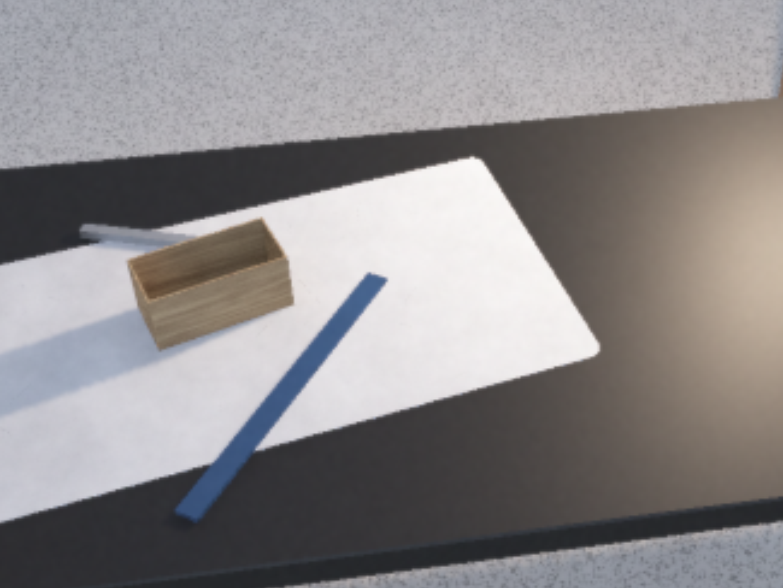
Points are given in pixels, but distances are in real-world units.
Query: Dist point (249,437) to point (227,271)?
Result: 19 cm.
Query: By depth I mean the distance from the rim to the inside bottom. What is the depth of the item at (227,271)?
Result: 5 cm.
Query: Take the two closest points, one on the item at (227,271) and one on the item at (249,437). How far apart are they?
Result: 4 cm.
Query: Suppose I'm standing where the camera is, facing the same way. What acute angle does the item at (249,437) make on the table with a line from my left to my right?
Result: 62°.
